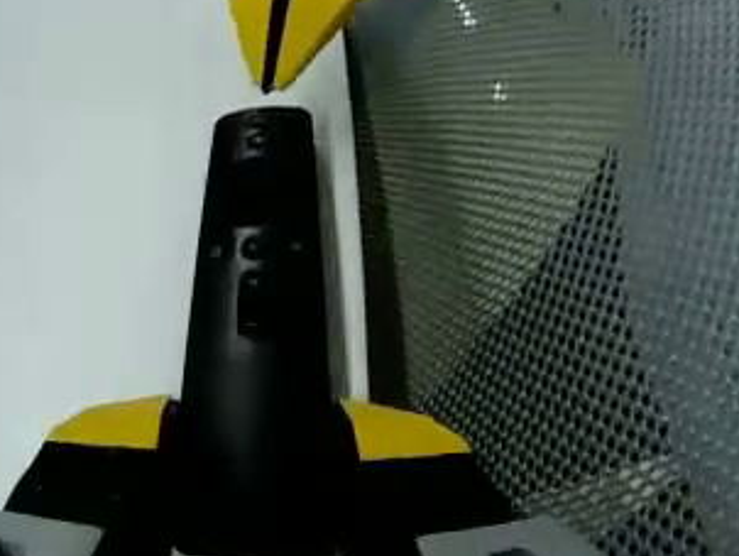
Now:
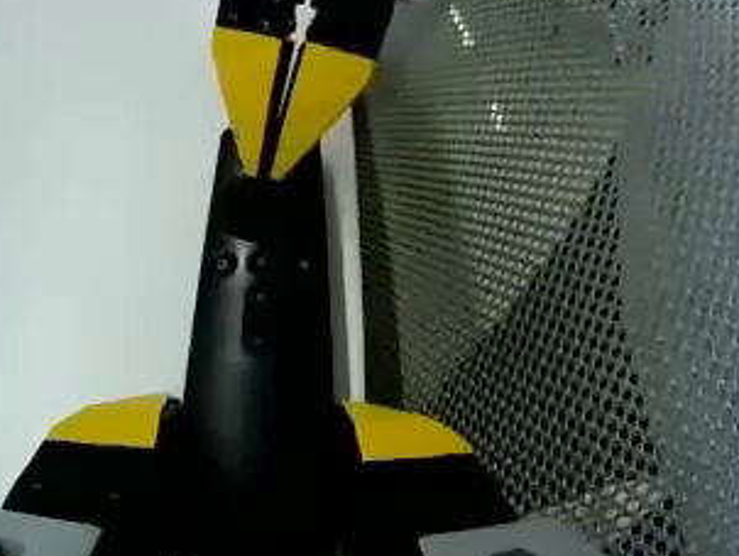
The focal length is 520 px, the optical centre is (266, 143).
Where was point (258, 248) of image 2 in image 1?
[251, 234]
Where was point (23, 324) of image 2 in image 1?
[33, 319]
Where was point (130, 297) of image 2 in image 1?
[138, 288]
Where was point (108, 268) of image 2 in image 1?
[115, 260]
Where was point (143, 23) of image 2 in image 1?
[141, 15]
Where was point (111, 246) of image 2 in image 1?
[117, 238]
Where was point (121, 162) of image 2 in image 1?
[124, 155]
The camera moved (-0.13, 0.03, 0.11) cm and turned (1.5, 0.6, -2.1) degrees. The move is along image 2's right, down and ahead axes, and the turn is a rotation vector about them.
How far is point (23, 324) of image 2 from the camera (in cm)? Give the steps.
Match in image 1: (33, 319)
Lens distortion: too large to triangulate
Estimated depth ≈ 14.0 cm
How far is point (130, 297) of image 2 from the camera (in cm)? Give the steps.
Match in image 1: (138, 288)
Lens distortion: too large to triangulate
Estimated depth ≈ 15.2 cm
